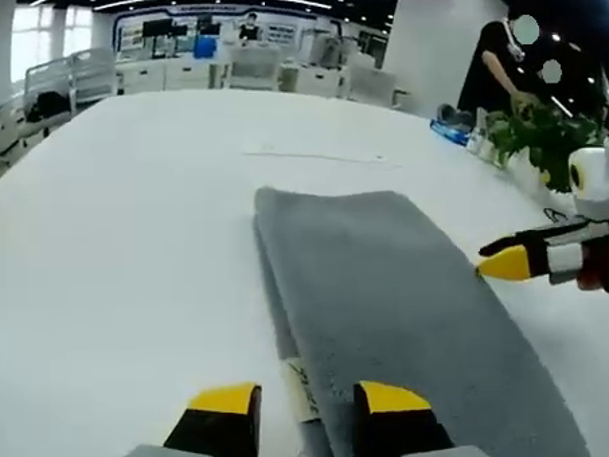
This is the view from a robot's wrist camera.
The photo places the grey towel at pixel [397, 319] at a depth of 17 centimetres.
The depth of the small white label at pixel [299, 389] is 14 centimetres.
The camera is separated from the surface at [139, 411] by 11 centimetres.
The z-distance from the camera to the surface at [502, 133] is 62 centimetres.
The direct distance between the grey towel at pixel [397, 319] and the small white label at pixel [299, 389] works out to 7 centimetres.
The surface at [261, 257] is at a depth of 23 centimetres.
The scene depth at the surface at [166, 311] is 17 centimetres.
